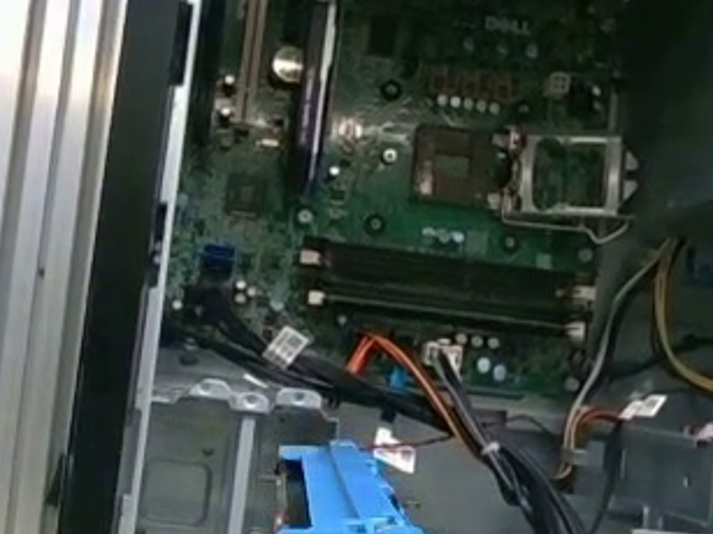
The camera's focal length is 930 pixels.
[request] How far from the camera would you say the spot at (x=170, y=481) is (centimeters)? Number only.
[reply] 48.7
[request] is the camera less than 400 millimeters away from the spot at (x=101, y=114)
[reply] no
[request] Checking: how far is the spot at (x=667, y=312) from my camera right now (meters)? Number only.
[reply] 0.532
